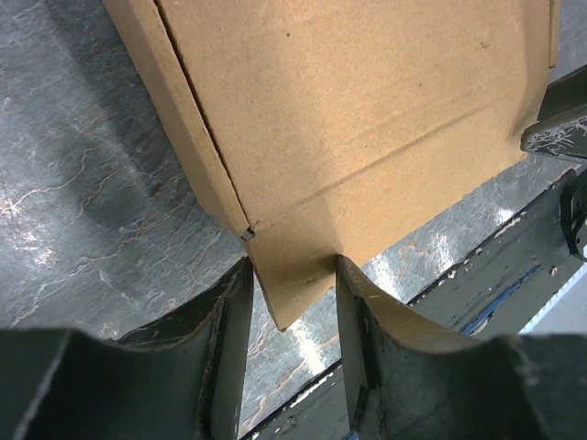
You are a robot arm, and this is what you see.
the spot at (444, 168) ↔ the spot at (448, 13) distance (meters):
0.061
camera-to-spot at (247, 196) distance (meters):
0.112
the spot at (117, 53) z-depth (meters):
0.129
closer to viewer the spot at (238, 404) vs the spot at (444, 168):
spot at (238, 404)
